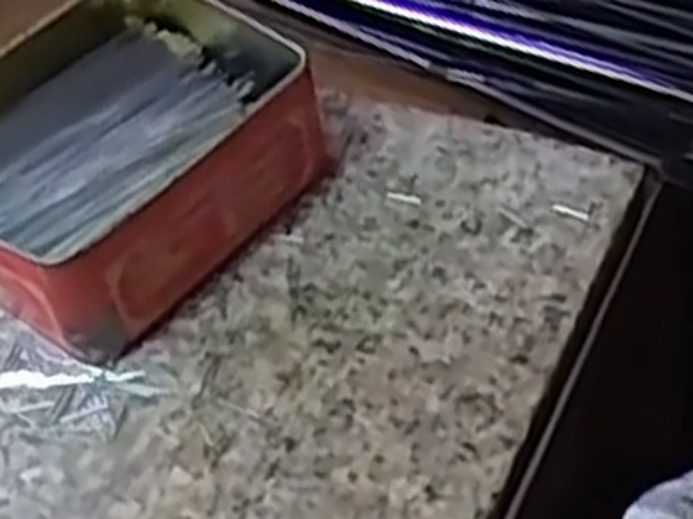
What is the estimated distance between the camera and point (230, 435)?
1.279ft

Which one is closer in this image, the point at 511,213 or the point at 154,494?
the point at 154,494

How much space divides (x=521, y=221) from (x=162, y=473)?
0.474 ft

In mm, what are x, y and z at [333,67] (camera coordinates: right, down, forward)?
(-5, -81, 540)

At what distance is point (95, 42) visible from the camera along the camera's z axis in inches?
19.24

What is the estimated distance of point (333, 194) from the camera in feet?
1.48

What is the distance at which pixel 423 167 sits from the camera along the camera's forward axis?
456mm

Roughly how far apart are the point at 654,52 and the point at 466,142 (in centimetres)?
7.4

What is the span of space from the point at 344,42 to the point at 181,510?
0.762 ft

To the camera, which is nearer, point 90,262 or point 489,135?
point 90,262

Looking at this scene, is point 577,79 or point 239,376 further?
point 577,79

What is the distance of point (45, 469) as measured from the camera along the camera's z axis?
0.39 meters

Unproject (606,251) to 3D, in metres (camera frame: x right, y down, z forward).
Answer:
(0.086, -0.003, 0.417)

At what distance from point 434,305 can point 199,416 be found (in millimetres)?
81

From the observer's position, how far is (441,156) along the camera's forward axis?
0.46 meters

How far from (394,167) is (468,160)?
0.086 ft

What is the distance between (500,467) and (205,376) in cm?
9.8

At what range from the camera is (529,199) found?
1.438ft

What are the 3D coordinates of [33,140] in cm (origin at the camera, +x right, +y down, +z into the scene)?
(-10.8, -4.2, 45.4)

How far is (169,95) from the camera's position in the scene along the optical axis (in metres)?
0.46

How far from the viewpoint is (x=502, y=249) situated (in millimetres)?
425
